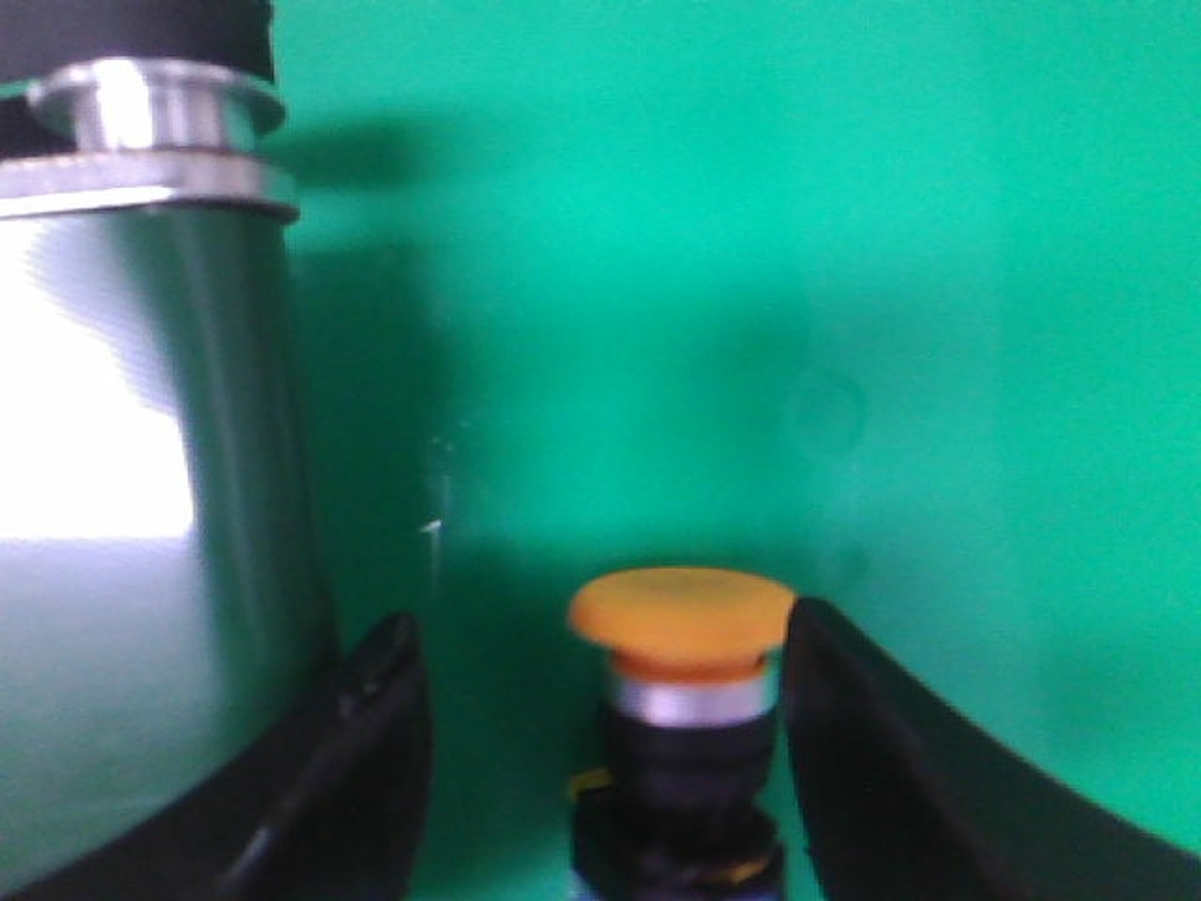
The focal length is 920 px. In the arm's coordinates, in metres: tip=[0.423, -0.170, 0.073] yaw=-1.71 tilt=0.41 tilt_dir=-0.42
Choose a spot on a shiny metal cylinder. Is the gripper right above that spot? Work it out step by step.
Shiny metal cylinder: pixel (130, 472)
Spot straight below the gripper: (604, 657)
Error right in the picture ≈ -0.056 m
Error up in the picture ≈ 0.029 m
Picture right, in the arm's axes = (cos(yaw), sin(yaw)) = (cos(-1.71), sin(-1.71)) = (-0.139, -0.990)
Picture up, in the arm's axes = (-sin(yaw), cos(yaw)) = (0.990, -0.139)
Move = error right × picture right + error up × picture up = -0.056 × (-0.139, -0.990) + 0.029 × (0.990, -0.139) = (0.036, 0.051) m
Target = tip + move = (0.423, -0.170) + (0.036, 0.051) = (0.459, -0.119) m
Distance to move = √(0.036² + 0.051²) = 0.062 m
Lined up (within 0.02 m)? 0.062 ≥ 0.02, so no
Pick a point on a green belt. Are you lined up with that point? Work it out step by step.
Green belt: pixel (753, 284)
Spot straight below the gripper: (604, 657)
Error right in the picture ≈ 0.030 m
Error up in the picture ≈ 0.059 m
Picture right, in the arm's axes = (cos(yaw), sin(yaw)) = (cos(-1.71), sin(-1.71)) = (-0.139, -0.990)
Picture up, in the arm's axes = (-sin(yaw), cos(yaw)) = (0.990, -0.139)
Move = error right × picture right + error up × picture up = 0.030 × (-0.139, -0.990) + 0.059 × (0.990, -0.139) = (0.054, -0.038) m
Target = tip + move = (0.423, -0.170) + (0.054, -0.038) = (0.477, -0.208) m
Distance to move = √(0.054² + (-0.038)²) = 0.066 m
Lined up (within 0.02 m)? 0.066 ≥ 0.02, so no
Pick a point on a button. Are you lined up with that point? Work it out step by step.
Button: pixel (678, 648)
Spot straight below the gripper: (604, 657)
Error right in the picture ≈ 0.010 m
Error up in the picture ≈ 0.002 m
Picture right, in the arm's axes = (cos(yaw), sin(yaw)) = (cos(-1.71), sin(-1.71)) = (-0.139, -0.990)
Picture up, in the arm's axes = (-sin(yaw), cos(yaw)) = (0.990, -0.139)
Move = error right × picture right + error up × picture up = 0.010 × (-0.139, -0.990) + 0.002 × (0.990, -0.139) = (0.001, -0.010) m
Target = tip + move = (0.423, -0.170) + (0.001, -0.010) = (0.424, -0.180) m
Distance to move = √(0.001² + (-0.010)²) = 0.010 m
Lined up (within 0.02 m)? 0.010 < 0.02, so yes
